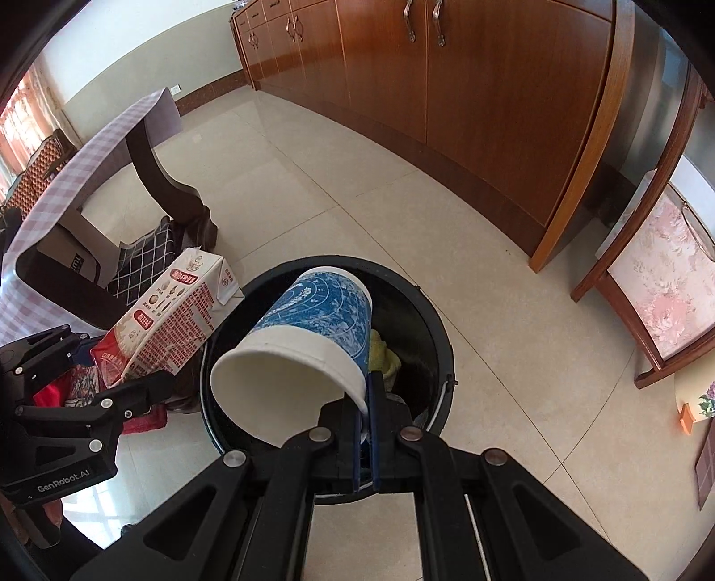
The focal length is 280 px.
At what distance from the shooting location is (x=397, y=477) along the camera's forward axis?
62mm

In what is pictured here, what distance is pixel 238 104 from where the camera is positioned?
1.42m

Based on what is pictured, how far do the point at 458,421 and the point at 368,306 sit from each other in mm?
366

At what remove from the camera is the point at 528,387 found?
425 mm

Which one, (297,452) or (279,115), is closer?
(297,452)

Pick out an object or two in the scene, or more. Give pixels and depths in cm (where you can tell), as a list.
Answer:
- floral cushion (662, 286)
- round black trash bin (431, 322): 24.6 cm
- blue patterned paper cup (309, 322): 10.1 cm
- dark table leg (166, 179): 46.9 cm
- yellow-green scrap (382, 353): 36.7 cm
- pink checked tablecloth (67, 188)

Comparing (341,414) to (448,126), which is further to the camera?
(448,126)

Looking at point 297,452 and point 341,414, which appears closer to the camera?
point 297,452

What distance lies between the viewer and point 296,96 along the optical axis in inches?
43.29

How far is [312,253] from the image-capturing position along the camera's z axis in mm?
619

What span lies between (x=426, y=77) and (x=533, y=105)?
0.923ft

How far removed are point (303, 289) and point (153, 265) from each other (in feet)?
1.96

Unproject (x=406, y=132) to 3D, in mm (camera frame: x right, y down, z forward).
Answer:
(133, -503, 661)

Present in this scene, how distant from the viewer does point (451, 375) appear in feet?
0.71

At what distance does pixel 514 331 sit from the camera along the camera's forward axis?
0.48 m

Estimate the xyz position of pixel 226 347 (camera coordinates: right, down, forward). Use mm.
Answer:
(-148, 43, 277)

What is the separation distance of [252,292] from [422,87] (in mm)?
611

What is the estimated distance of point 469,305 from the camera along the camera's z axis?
517 mm
